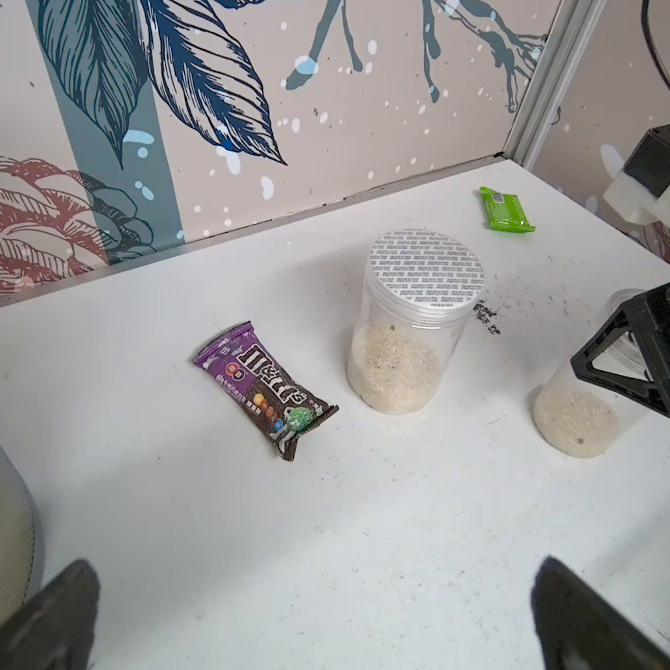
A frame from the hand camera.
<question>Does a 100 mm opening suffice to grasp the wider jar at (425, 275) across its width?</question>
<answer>yes</answer>
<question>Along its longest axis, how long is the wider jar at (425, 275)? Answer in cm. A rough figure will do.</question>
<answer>That's around 14 cm.</answer>
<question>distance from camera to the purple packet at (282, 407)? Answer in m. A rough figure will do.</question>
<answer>Depth: 0.34 m.</answer>
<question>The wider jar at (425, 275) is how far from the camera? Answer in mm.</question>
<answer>Somewhere near 304 mm.</answer>
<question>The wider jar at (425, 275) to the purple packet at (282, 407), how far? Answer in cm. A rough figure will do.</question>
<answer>14 cm</answer>
